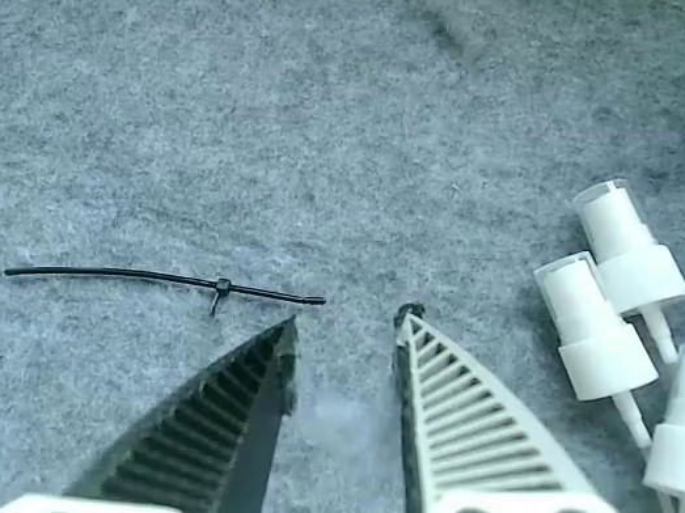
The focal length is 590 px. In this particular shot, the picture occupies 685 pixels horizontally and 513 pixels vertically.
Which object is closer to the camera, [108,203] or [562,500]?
[562,500]

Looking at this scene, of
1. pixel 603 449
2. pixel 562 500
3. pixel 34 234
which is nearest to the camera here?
pixel 562 500

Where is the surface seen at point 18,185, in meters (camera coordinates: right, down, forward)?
(-0.119, -0.026, 0.212)

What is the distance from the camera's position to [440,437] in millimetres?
97

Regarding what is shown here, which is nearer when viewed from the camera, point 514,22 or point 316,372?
point 316,372

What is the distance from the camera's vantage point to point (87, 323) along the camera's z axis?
0.637 feet

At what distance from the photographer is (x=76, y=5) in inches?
9.40

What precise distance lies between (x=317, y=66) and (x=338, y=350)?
11.1 cm

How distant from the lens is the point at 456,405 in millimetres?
105

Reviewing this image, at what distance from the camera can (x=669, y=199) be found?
0.209 metres

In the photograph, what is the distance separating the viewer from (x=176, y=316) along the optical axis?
195mm

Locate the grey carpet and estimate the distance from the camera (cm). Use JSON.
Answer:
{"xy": [157, 94], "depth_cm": 22.4}

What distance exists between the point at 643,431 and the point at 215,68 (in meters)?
0.191

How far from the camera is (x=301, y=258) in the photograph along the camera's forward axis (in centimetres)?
20.2

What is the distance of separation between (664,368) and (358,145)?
0.405 ft

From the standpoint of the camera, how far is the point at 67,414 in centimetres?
18.5

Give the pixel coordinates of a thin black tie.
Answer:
(159,276)

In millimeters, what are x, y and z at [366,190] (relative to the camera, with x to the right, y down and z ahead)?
(8, -24, 210)

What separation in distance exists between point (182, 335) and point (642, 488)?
0.481 ft
